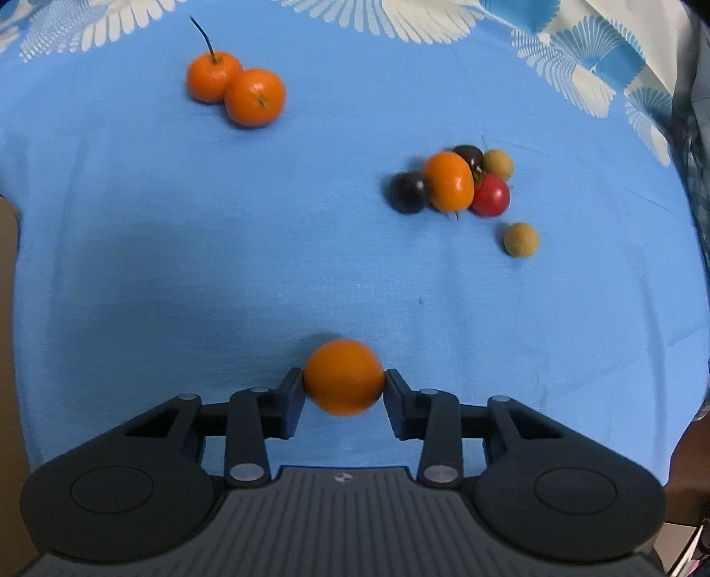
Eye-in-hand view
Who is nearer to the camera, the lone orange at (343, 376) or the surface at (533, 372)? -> the lone orange at (343, 376)
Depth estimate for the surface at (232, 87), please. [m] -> about 0.160 meters
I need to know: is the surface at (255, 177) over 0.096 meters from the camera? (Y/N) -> Y
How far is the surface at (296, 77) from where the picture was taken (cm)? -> about 20.0 centimeters
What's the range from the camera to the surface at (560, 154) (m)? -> about 0.263 meters
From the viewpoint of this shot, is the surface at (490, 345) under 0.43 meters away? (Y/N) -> Y
